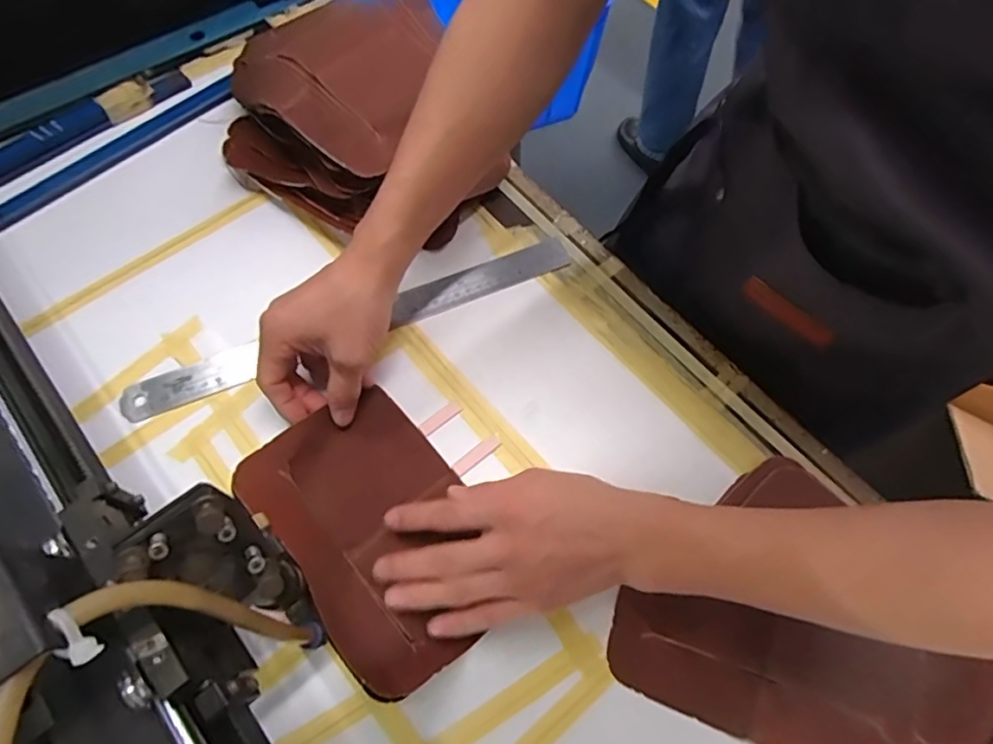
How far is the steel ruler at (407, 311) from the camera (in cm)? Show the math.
Edges: (120, 410), (563, 248)
Real size ≈ 39.2 cm
Size in the image = sqrt((563 - 120)^2 + (410 - 248)^2) = 472 px
Focal length ≈ 580 px
Distance from the camera = focal length * real size / size in the image = 580 * 39.2 / 472 = 48.2 cm
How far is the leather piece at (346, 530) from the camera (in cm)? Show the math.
Edges: (303, 419), (457, 658)
Real size ≈ 19.8 cm
Size in the image = sqrt((457 - 303)^2 + (658 - 419)^2) = 284 px
Distance from the camera = focal length * real size / size in the image = 580 * 19.8 / 284 = 40.4 cm
